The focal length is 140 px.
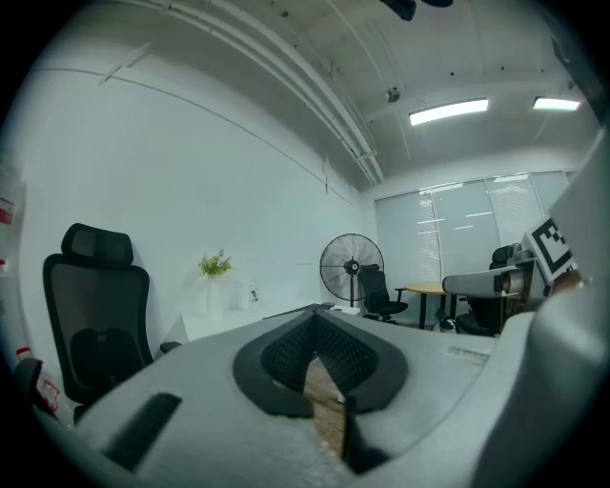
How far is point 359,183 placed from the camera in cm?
290.7

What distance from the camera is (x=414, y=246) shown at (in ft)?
7.234

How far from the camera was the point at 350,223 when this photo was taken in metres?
2.319

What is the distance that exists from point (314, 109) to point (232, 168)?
45.50 inches

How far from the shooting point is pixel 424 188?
2151mm

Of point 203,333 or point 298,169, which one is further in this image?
point 298,169

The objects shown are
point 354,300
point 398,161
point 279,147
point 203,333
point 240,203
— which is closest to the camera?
point 203,333

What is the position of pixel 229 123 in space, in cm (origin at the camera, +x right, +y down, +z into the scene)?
(-62.7, -95.0, 87.2)

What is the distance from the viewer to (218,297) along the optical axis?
636 millimetres

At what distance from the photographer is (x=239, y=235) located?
3.037 ft

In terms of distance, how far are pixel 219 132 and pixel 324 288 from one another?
177.4 centimetres

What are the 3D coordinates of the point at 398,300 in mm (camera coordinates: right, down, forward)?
(1416, 918, 1922)

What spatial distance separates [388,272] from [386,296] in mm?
512

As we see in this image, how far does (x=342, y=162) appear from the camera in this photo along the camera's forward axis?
243.8 centimetres

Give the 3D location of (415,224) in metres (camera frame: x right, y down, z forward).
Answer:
(1.937, -0.312, 2.233)

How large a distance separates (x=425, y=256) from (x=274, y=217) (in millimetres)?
2530

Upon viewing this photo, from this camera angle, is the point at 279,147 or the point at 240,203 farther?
the point at 279,147

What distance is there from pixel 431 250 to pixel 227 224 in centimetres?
291.5

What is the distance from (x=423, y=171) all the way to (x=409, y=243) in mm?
1468

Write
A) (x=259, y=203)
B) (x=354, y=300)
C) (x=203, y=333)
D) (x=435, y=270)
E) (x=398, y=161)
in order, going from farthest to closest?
(x=398, y=161) → (x=435, y=270) → (x=354, y=300) → (x=259, y=203) → (x=203, y=333)

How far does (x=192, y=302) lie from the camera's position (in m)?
0.646

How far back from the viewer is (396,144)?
2501 mm

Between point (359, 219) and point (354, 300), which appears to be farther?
point (359, 219)
